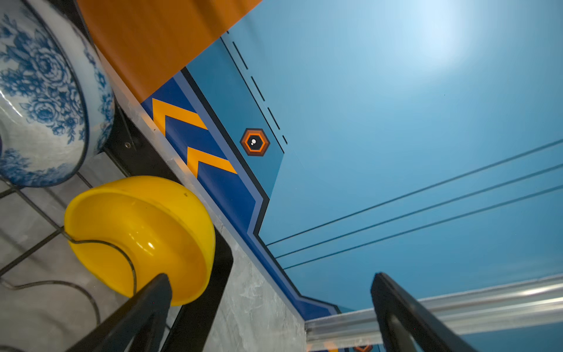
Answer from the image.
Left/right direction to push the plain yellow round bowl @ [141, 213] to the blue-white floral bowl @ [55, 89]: left.
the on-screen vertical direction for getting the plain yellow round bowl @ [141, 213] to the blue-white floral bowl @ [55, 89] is up
